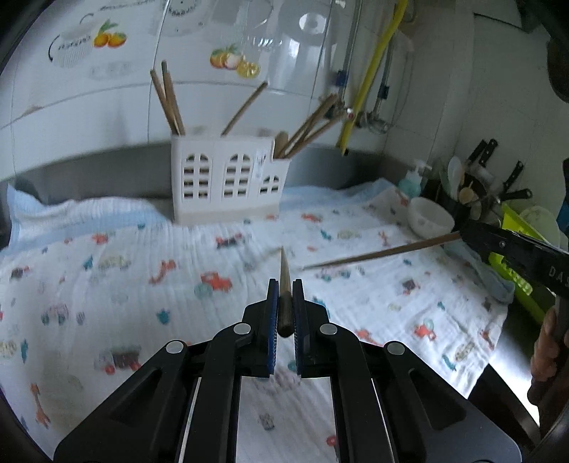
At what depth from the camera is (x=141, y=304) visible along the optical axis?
0.620 ft

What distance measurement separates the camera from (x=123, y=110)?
25.1cm

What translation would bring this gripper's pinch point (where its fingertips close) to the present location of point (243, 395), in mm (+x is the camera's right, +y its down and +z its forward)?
(-36, 104, 13)

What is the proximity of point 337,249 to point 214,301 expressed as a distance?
20.8 cm

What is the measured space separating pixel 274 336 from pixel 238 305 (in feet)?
0.513

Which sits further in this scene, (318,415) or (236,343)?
(318,415)

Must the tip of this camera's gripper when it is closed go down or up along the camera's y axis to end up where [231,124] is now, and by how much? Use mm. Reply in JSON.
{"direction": "up", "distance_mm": 176}

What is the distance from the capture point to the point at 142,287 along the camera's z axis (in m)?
0.207

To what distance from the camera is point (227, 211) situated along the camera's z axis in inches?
13.46

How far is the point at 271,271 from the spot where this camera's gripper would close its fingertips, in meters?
0.148

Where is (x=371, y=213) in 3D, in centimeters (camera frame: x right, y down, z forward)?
(20.1, -4.1, 49.1)

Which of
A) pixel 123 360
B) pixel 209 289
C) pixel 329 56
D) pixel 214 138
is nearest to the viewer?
pixel 123 360

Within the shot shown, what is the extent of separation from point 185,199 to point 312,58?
386 mm

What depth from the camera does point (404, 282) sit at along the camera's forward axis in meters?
0.303

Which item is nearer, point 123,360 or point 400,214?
point 123,360

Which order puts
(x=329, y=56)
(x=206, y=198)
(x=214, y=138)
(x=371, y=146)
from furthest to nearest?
(x=371, y=146), (x=329, y=56), (x=206, y=198), (x=214, y=138)

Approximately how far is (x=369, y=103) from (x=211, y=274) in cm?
54.8

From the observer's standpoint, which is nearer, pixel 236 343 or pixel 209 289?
pixel 236 343

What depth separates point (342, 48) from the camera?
37.1cm

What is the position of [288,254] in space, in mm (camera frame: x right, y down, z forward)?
(2, 34, 313)

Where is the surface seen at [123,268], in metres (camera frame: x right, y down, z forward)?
(-0.206, 0.048, 0.220)

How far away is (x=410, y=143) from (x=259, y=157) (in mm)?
501

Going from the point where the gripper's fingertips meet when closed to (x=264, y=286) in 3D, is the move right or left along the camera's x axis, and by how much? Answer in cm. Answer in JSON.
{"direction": "left", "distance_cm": 2.6}

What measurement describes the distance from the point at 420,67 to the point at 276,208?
0.607 metres

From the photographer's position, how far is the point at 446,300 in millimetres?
280

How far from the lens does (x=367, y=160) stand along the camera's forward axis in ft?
1.932

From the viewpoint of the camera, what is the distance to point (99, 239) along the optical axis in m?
0.245
